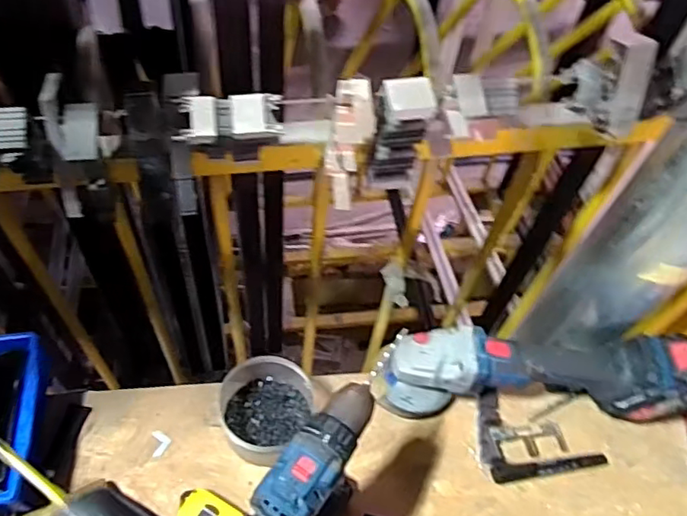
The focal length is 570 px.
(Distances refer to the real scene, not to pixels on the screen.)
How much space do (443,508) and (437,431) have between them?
0.092 meters

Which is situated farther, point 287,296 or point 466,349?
point 287,296

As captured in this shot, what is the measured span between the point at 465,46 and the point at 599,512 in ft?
3.997

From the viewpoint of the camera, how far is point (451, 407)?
756 mm

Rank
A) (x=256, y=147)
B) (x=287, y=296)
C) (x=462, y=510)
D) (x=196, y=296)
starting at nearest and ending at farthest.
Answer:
(x=256, y=147) < (x=462, y=510) < (x=196, y=296) < (x=287, y=296)

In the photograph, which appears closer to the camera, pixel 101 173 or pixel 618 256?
pixel 101 173

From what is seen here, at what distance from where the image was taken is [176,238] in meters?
1.000

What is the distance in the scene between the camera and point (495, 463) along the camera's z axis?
0.714m

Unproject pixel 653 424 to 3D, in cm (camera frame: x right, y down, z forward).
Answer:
(38.7, 21.3, 77.5)

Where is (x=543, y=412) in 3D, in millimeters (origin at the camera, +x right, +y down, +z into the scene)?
(254, 201, 774)

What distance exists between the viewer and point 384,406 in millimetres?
732

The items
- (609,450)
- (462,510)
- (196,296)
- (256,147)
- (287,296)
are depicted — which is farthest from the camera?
(287,296)

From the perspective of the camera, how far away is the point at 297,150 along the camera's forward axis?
26.25 inches

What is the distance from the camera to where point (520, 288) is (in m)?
1.167

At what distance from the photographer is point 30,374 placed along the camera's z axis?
0.641 metres

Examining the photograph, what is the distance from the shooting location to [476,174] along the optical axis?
1.932 m

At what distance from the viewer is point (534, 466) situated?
716mm

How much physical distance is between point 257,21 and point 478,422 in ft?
1.920

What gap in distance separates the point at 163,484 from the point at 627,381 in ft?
1.823

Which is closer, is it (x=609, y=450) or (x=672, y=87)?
(x=672, y=87)

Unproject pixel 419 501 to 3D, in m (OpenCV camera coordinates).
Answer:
(0.087, 0.291, 0.687)

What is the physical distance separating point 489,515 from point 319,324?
0.951m

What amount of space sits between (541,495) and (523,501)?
0.082 feet
